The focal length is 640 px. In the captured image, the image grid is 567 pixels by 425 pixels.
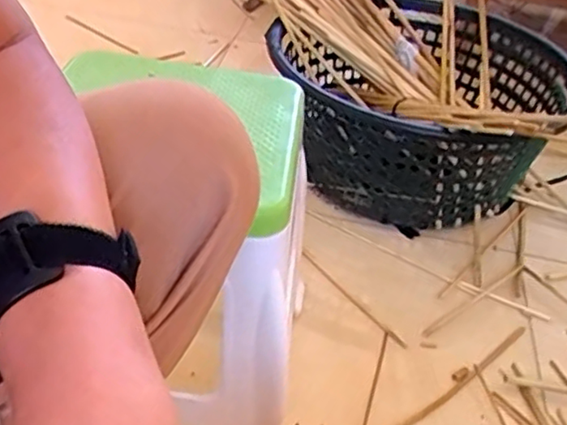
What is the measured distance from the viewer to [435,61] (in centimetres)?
121.9

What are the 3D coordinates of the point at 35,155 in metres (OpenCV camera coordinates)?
(-0.108, -0.025, 0.279)

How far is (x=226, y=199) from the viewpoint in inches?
13.86

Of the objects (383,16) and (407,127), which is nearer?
(407,127)

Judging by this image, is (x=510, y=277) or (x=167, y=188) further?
(x=510, y=277)

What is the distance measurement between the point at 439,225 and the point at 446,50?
1.284 feet

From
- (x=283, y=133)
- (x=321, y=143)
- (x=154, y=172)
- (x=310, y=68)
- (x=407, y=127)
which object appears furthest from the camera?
(x=310, y=68)

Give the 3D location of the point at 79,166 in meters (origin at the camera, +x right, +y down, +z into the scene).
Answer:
(-0.093, -0.021, 0.292)

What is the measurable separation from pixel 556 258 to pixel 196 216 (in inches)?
31.73

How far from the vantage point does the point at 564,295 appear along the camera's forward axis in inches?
36.58

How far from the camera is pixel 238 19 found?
180.8cm

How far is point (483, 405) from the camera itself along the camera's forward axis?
76.9 centimetres

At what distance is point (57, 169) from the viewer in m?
0.280

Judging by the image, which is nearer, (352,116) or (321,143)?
(352,116)

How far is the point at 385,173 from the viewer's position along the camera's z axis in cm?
95.2

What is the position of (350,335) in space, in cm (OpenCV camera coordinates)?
(11.0, 20.4, 106.1)

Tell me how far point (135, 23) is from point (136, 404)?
5.393 feet

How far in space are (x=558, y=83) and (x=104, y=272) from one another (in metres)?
0.988

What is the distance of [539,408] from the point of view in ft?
2.531

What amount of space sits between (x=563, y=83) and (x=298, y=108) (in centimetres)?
62.5

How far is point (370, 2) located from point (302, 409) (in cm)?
78.9

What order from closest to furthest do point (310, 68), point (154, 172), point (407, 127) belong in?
point (154, 172), point (407, 127), point (310, 68)

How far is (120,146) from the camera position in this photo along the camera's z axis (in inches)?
13.73
